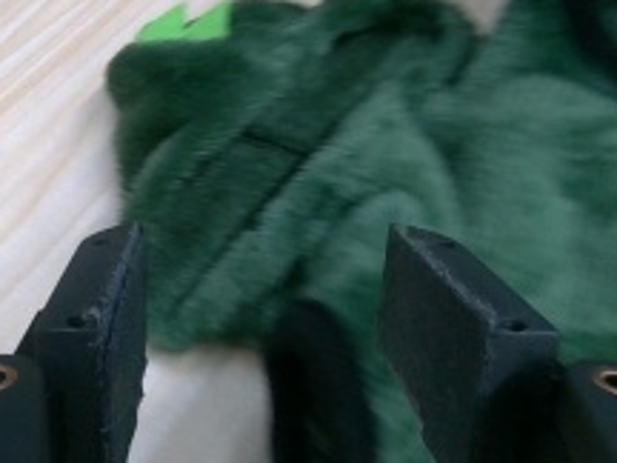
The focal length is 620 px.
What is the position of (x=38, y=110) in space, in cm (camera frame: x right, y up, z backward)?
(-9.4, 4.2, -20.4)

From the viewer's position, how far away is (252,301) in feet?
0.533

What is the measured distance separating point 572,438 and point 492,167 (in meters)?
0.109

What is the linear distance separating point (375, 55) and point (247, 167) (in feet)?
0.189

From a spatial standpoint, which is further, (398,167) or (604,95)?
(604,95)

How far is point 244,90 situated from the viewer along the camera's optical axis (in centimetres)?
17.0

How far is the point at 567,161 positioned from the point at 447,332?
0.108m

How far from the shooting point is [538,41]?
198mm

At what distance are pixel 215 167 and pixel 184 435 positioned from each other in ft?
0.237

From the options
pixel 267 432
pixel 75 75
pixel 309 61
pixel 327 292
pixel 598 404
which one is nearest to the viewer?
pixel 598 404

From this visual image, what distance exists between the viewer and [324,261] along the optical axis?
5.99 inches

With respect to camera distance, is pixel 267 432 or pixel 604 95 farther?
pixel 604 95

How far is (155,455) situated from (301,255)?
0.207 feet

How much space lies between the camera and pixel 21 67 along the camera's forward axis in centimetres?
21.3

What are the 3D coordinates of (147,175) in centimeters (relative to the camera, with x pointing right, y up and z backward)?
(-4.5, 1.6, -16.9)

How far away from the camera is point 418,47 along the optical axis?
0.198 meters

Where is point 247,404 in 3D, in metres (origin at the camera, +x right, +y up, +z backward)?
(-0.017, -0.046, -0.164)

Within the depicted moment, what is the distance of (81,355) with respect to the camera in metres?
0.069

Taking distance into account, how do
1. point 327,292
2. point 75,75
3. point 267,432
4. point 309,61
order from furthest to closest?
point 75,75 → point 309,61 → point 267,432 → point 327,292

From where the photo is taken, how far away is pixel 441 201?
6.30 inches

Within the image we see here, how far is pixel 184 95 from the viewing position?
0.566 feet

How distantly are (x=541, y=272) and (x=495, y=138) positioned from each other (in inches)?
1.56

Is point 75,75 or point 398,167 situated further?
point 75,75
